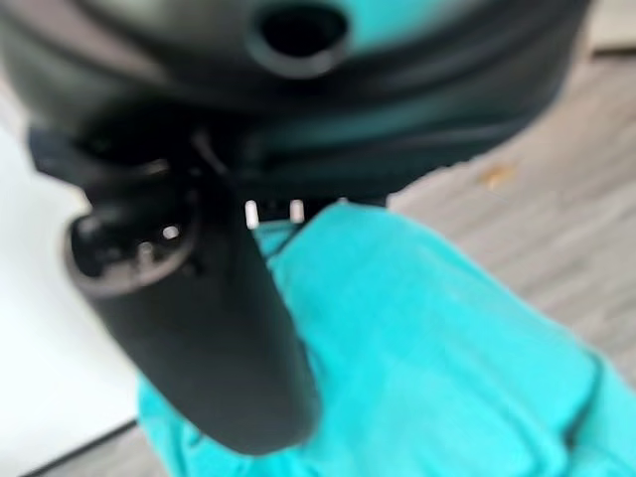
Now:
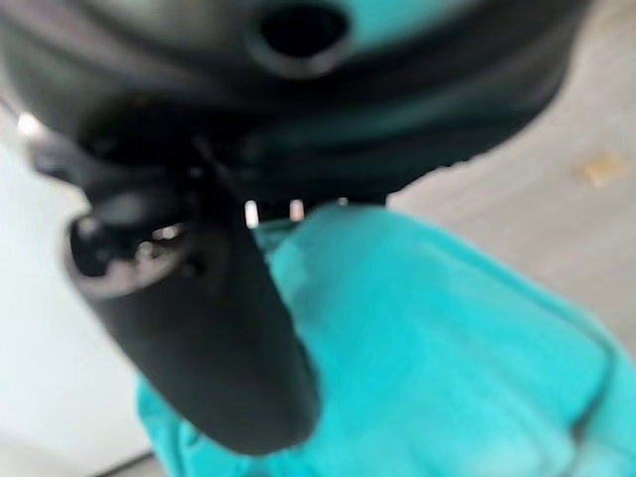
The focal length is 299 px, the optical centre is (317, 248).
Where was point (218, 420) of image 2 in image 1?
on the gripper
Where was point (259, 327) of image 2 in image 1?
on the gripper
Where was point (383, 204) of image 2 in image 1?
on the gripper
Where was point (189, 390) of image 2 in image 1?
on the gripper
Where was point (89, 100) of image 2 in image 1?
on the gripper
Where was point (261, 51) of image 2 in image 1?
on the gripper
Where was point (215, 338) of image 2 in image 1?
on the gripper
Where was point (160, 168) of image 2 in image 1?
on the gripper
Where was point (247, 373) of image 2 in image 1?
on the gripper
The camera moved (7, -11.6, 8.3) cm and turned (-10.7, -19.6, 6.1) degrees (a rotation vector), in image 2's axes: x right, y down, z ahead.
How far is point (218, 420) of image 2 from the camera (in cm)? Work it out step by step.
Match in image 1: it moves with the camera, so can't triangulate
Estimated depth ≈ 7.7 cm
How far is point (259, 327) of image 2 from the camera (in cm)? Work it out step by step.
Match in image 1: it moves with the camera, so can't triangulate
Estimated depth ≈ 6.6 cm
